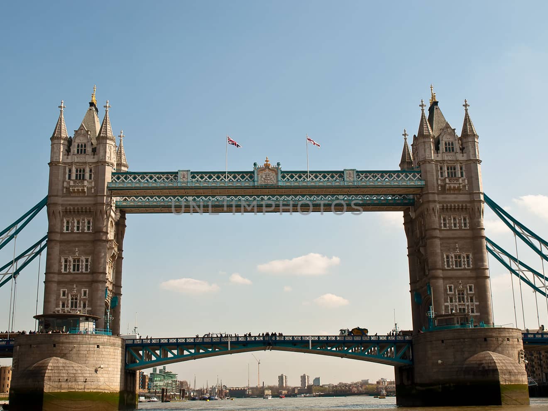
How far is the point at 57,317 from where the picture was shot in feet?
206

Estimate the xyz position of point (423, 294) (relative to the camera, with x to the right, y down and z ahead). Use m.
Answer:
(16.67, 9.97, 74.28)

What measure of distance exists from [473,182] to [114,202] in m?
39.6

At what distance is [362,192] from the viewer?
72939 millimetres

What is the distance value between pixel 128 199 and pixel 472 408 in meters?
41.9

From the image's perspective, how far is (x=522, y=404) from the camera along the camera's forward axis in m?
60.3

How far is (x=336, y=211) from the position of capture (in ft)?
253

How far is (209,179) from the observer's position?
71.0 metres

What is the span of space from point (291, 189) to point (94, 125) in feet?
76.4

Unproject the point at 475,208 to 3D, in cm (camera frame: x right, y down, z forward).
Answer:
(2162, 29, 7159)

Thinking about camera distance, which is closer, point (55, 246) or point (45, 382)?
point (45, 382)

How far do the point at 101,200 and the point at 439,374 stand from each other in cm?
3818

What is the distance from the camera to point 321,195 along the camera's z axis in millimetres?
74072

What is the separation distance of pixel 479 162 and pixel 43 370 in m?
49.3

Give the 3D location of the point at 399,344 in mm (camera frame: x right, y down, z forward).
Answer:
(13128, 14568, 69920)

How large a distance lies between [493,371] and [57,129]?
50676 millimetres

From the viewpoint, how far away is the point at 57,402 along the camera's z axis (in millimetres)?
56648

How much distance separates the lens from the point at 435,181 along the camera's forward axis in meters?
72.3

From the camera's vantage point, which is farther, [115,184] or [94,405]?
[115,184]

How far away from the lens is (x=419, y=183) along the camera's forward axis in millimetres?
72140
